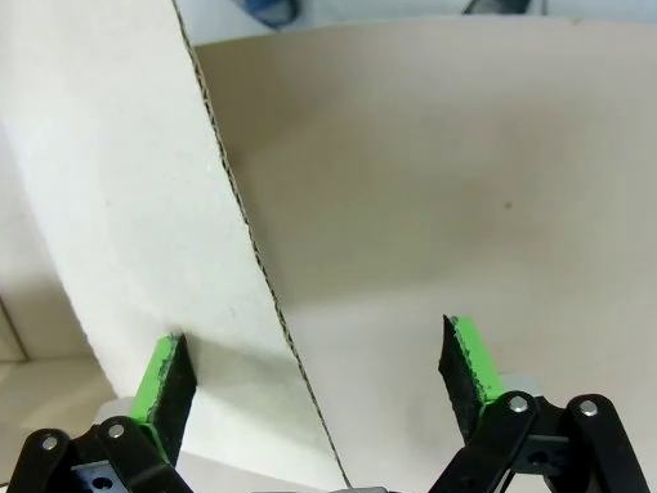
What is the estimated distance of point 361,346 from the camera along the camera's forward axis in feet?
0.903

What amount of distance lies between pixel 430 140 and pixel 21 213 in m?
0.296

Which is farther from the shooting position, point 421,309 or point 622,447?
point 421,309

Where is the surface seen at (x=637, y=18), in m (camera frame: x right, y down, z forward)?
(0.735, -0.521, 0.836)

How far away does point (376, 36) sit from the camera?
8.59 inches

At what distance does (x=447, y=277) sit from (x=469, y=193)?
0.155 feet

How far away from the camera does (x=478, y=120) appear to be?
0.721 feet

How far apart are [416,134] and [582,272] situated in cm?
11.7

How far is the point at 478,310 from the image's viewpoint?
0.250m

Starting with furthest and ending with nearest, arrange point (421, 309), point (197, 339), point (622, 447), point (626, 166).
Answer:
point (421, 309), point (626, 166), point (197, 339), point (622, 447)

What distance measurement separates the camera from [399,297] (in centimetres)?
25.9

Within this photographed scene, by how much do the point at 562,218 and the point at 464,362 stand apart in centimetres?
14.0

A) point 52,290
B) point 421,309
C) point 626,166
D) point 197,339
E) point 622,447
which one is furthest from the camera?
point 52,290

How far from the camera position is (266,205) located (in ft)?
0.854

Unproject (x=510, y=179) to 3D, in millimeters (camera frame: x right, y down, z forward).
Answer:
(93, -33, 225)

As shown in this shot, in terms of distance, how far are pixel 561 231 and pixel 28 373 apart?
0.392 m

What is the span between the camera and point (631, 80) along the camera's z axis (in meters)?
0.193

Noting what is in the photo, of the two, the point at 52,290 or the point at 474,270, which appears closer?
the point at 474,270

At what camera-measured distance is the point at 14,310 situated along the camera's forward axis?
34.2 cm

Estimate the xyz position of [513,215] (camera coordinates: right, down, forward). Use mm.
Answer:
(96, -15, 230)

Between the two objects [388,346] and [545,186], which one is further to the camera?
[388,346]

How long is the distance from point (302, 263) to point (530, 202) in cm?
12.9

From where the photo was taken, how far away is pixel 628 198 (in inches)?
8.34
